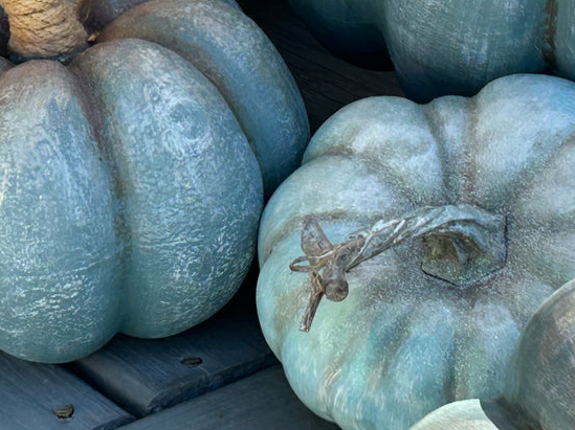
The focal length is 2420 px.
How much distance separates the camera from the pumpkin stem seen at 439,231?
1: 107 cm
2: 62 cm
1
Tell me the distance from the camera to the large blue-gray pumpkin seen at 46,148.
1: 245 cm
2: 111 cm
2
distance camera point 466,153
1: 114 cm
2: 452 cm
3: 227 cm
1
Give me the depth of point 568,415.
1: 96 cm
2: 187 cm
1
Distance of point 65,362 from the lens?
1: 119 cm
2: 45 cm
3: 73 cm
1
